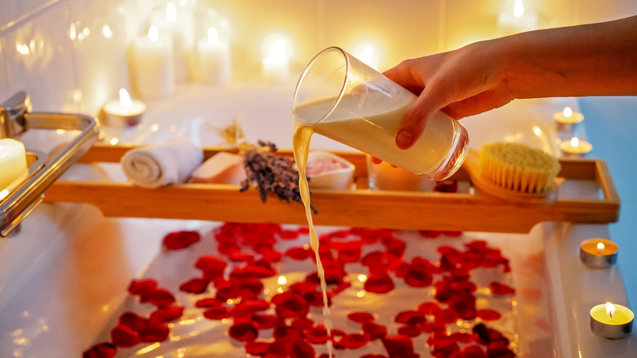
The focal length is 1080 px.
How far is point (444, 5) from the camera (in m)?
1.736
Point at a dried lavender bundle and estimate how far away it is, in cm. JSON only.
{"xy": [271, 173], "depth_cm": 123.2}
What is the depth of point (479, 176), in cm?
124.6
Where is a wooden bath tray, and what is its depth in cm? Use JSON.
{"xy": [343, 202], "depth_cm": 122.3}
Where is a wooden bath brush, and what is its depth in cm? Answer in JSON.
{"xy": [514, 172], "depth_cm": 120.9}
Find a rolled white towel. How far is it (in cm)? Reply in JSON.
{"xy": [162, 163], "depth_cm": 122.4}
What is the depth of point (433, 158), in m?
1.021
